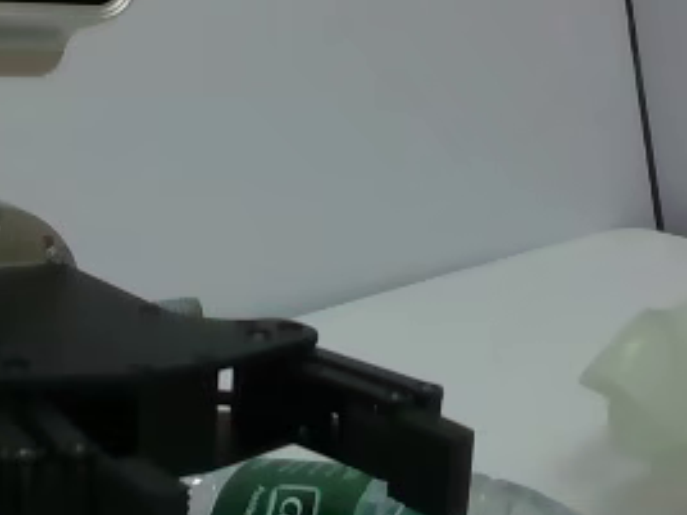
### If I'm looking through this camera, how far away is the surface at (242, 477)?
about 502 mm

### camera to the surface at (493, 211) distance pls
about 954 mm

### Could you estimate how far the surface at (575, 42) is from the camera?
about 947 mm

### What distance separates the surface at (162, 449) from the camera?
about 327 mm

### Compute the norm of the vector from the surface at (575, 42) to the surface at (242, 477).
about 517 mm

### From the camera, how far is the surface at (362, 73)?
about 909 mm

